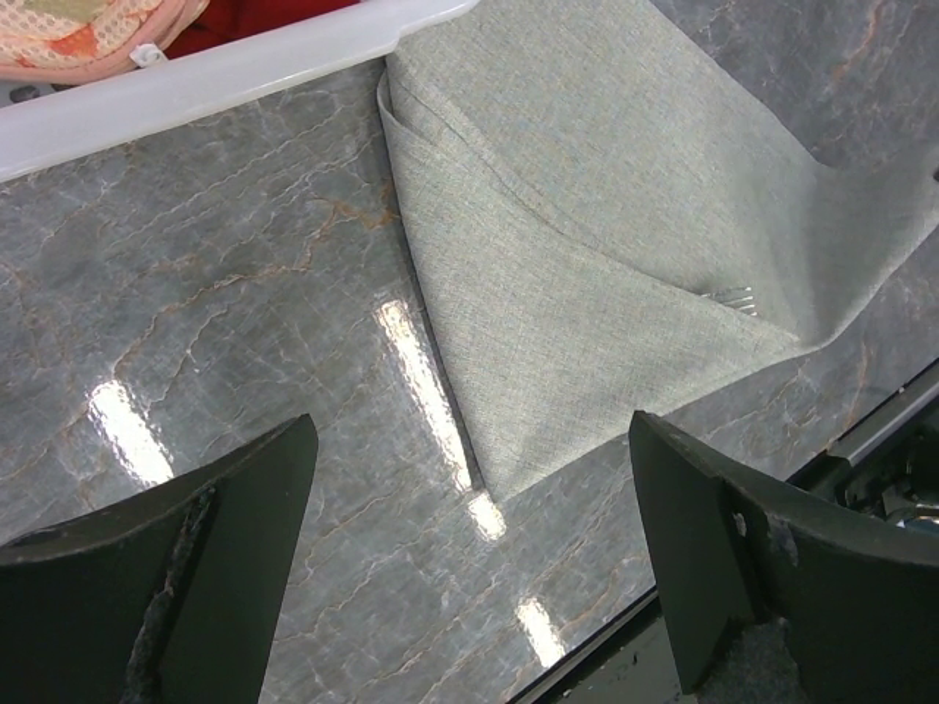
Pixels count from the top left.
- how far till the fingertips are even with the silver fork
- 21.4 centimeters
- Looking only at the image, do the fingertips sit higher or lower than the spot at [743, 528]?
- higher
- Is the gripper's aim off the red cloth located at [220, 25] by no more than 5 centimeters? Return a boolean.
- false
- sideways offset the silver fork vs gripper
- right by 19.2 centimeters
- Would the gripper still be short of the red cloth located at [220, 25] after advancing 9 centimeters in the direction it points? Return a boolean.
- true
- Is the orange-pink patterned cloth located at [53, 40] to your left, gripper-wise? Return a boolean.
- true
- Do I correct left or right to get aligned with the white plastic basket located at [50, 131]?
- left
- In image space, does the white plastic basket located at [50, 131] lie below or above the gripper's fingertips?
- above
